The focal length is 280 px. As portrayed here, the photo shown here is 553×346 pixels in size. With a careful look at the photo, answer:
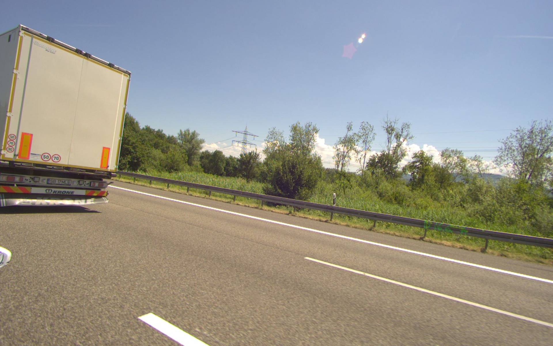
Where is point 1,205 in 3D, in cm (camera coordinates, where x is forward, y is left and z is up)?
(733, 713, -62)

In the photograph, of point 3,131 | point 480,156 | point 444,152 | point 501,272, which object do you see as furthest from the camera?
point 444,152

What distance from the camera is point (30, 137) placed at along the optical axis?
221 inches

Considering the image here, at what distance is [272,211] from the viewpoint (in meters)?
14.7

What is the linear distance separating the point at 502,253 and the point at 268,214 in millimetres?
9108

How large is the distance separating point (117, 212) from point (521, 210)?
2820cm

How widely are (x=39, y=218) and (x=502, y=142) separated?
128 feet

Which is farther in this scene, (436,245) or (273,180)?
(273,180)

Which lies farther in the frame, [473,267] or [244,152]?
[244,152]

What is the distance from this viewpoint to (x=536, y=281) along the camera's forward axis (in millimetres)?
6731

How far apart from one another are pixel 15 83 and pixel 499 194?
30.1 meters

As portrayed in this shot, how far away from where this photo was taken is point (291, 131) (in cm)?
4615

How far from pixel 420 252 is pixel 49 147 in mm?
9668

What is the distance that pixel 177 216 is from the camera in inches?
373

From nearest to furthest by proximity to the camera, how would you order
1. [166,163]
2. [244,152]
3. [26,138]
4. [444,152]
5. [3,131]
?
[26,138] → [3,131] → [444,152] → [244,152] → [166,163]

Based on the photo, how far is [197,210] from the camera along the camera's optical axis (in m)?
11.5

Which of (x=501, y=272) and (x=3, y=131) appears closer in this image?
(x=3, y=131)

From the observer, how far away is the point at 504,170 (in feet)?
95.4

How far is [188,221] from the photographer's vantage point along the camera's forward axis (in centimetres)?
868

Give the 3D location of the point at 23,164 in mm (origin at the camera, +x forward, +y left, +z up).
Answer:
(5562, 4976, 303)

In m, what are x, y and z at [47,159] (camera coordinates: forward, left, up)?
(5.88, 4.76, 0.43)

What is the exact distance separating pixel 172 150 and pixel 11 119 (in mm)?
60892

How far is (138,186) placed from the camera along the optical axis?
20.0 metres
